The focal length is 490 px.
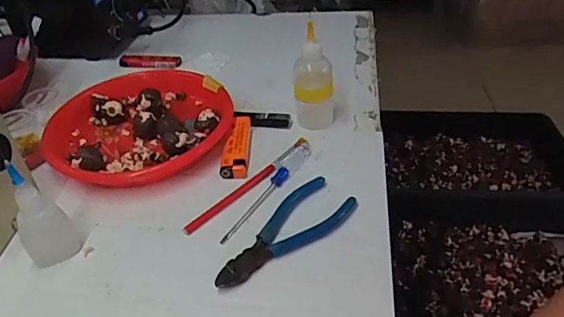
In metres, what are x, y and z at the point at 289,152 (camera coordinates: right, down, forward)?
(0.007, -0.006, 0.446)

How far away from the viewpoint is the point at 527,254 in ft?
3.004

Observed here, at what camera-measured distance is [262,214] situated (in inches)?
15.69

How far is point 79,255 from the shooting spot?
0.375 metres

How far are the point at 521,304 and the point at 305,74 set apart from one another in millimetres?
604

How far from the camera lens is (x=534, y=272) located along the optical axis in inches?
34.72

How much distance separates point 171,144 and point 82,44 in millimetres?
279

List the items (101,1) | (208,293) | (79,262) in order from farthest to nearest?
(101,1)
(79,262)
(208,293)

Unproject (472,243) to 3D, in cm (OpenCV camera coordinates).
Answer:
(36.8, 16.5, 94.2)

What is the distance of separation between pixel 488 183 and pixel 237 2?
0.727 metres

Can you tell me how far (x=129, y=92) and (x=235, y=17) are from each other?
238 millimetres

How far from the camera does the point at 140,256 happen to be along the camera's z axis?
37.3 cm

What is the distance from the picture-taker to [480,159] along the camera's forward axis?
1.143 metres

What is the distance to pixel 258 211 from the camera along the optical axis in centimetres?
40.1

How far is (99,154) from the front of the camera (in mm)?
447

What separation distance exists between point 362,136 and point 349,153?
0.030m

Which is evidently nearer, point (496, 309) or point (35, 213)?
point (35, 213)

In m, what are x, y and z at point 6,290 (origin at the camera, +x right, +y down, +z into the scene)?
(-0.201, 0.097, 0.357)

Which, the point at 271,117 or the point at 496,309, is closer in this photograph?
the point at 271,117

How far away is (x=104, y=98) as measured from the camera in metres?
0.508

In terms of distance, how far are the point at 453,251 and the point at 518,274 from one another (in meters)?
0.117

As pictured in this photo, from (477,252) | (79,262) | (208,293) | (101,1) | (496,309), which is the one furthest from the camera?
(477,252)

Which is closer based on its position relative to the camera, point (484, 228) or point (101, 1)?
point (101, 1)
